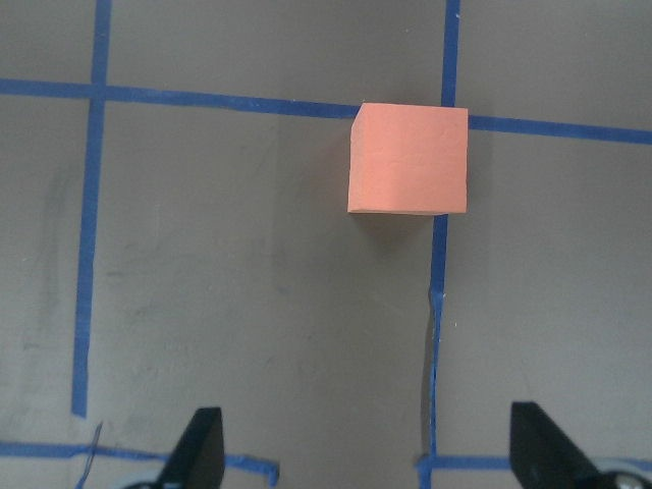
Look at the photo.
- How much reach is still needed along the approach axis to get level with the orange block at (409, 148)?
- 11.9 centimeters
- vertical gripper-frame offset to the orange block at (409, 148)?
- 10.1 centimeters up
- Right or left: which way to slide the gripper toward the orange block at (409, 148)?
- right
